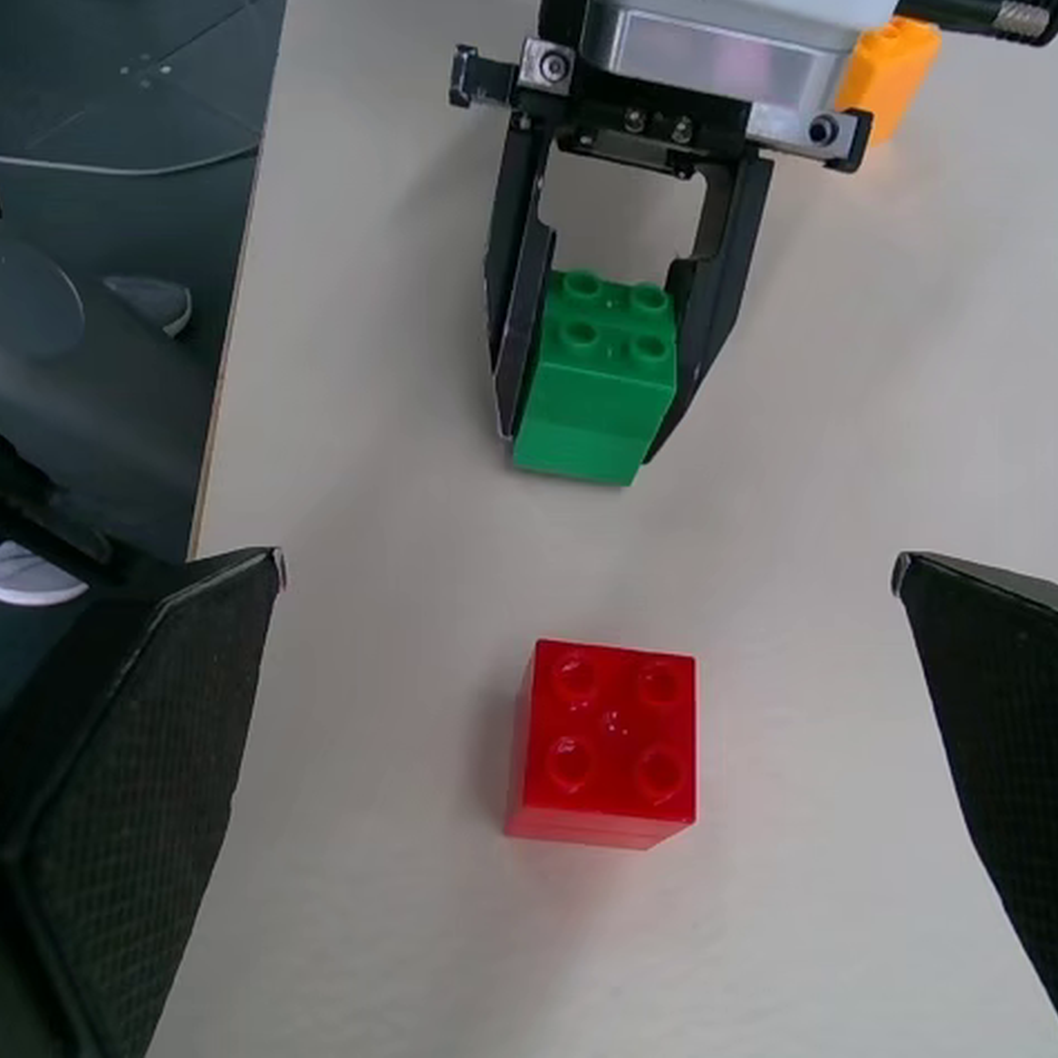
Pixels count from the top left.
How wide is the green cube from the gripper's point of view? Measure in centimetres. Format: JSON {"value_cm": 3.0}
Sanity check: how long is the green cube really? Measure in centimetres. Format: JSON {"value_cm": 4.5}
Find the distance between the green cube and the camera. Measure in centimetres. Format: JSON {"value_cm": 18.7}
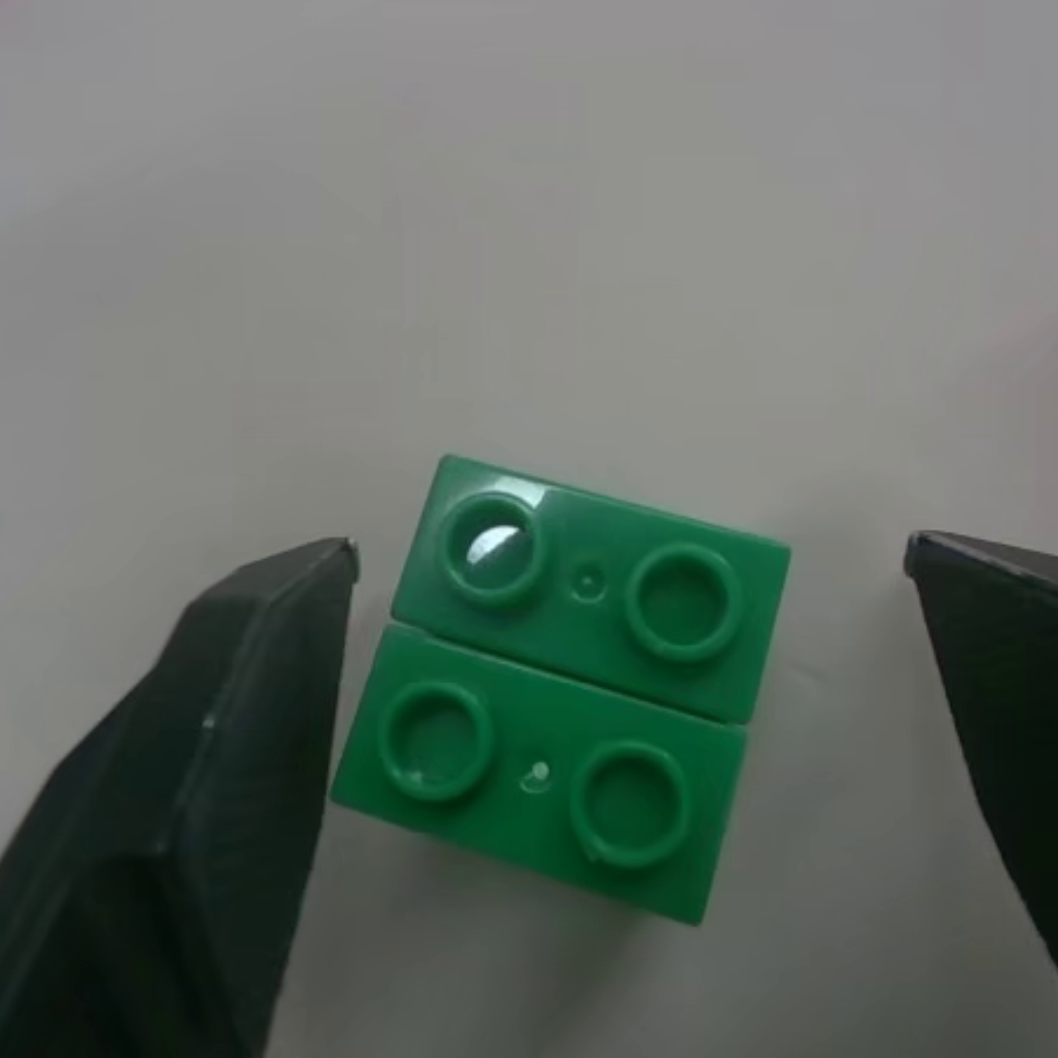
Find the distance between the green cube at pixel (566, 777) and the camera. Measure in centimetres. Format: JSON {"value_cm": 8.6}
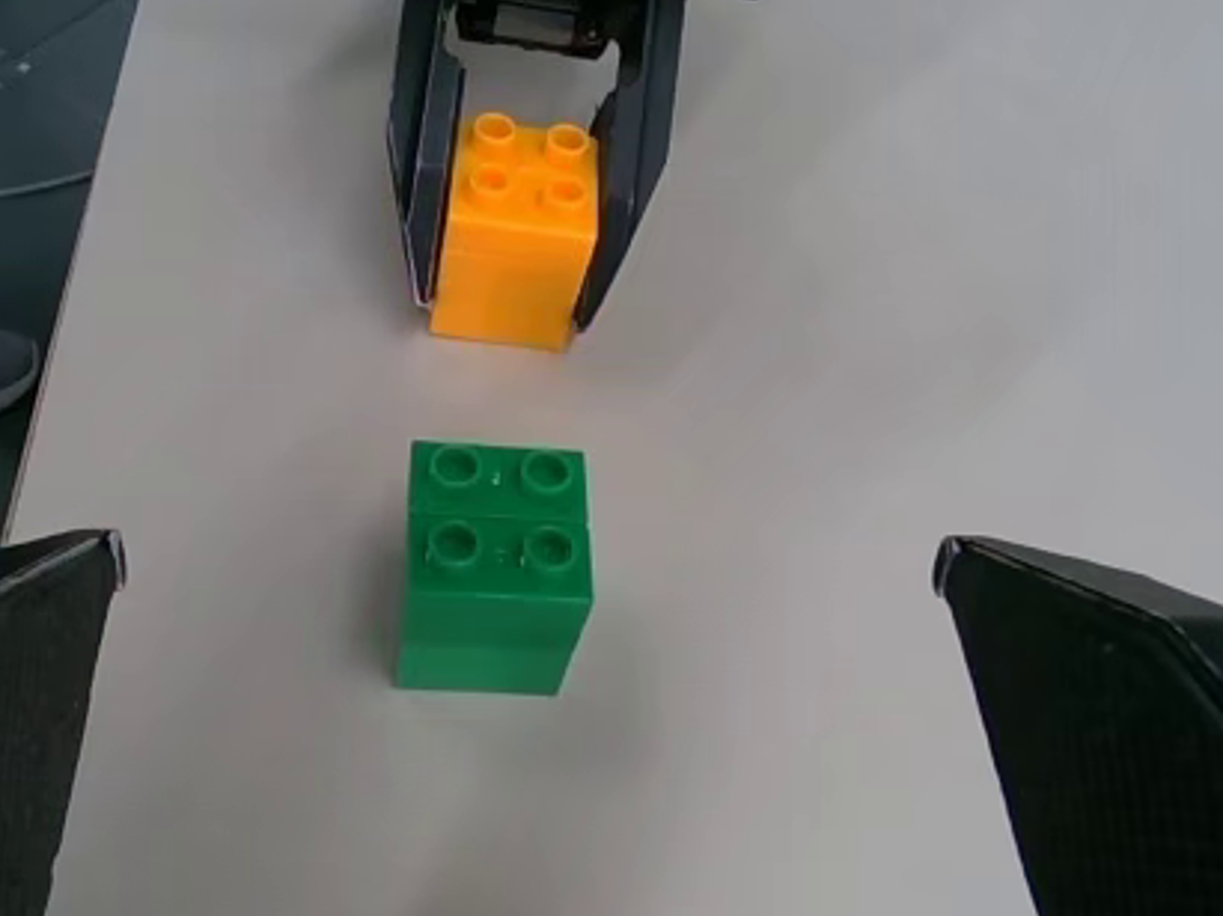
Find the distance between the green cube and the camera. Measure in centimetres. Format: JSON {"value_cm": 18.9}
